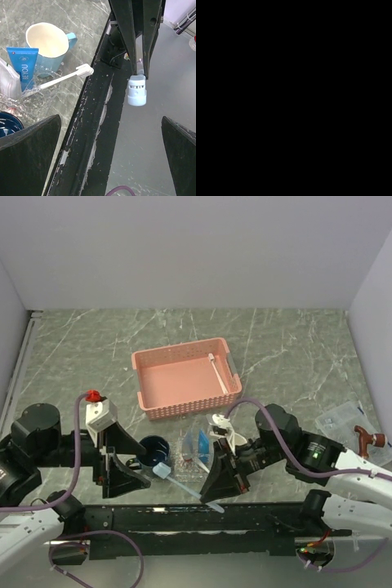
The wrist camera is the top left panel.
the white toothbrush near [55, 81] lateral side vs the fingertips: Left.
fingertip plane to the blue toothpaste tube near [23, 61]: 156 mm.
forward distance from the jaw tips along the gripper's pointing direction to the white toothpaste tube near [6, 78]: 114 mm.
